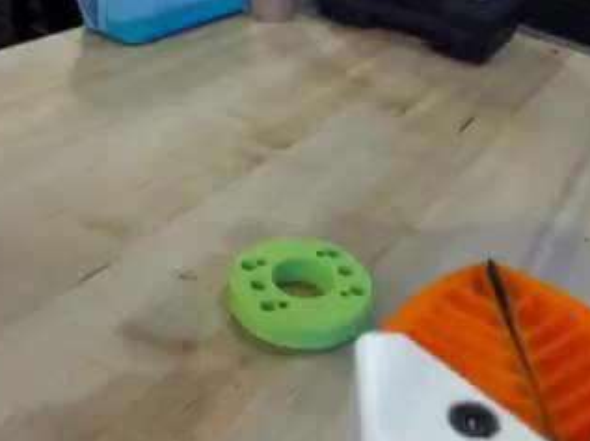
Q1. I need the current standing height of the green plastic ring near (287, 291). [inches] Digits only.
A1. 0.8

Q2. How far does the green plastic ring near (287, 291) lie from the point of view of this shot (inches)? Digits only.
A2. 17.1

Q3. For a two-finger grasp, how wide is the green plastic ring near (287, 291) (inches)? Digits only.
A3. 3.4

